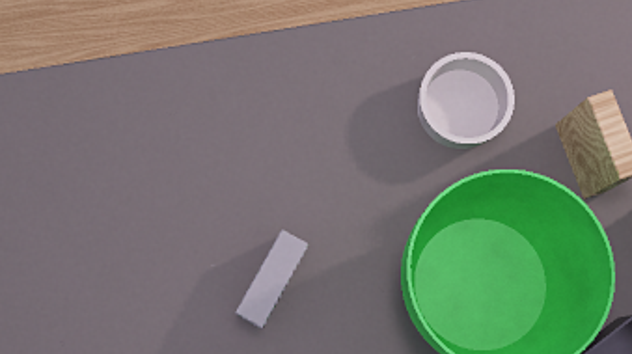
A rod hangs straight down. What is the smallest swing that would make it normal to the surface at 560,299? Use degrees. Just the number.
71
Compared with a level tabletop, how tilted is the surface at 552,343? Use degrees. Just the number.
80
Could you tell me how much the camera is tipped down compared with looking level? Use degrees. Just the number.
79
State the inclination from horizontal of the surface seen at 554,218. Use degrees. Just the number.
81
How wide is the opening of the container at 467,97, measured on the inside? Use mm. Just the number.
55
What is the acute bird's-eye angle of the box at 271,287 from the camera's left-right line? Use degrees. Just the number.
61
